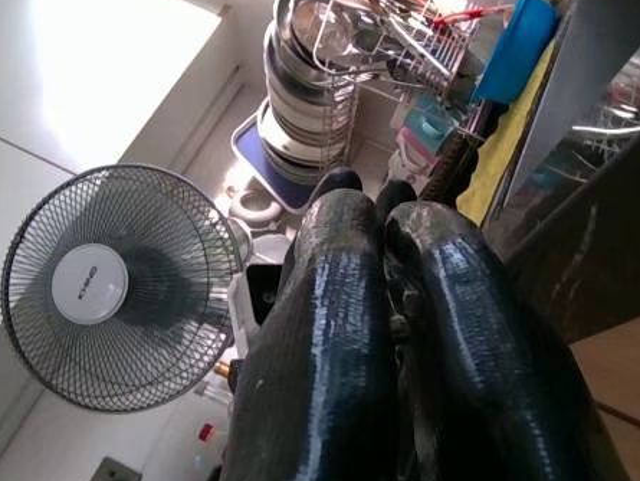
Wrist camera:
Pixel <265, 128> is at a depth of 125 centimetres.
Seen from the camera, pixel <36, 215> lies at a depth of 85 centimetres.
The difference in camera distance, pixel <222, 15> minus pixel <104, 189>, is 36 centimetres.
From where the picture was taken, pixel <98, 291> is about 76 centimetres away.
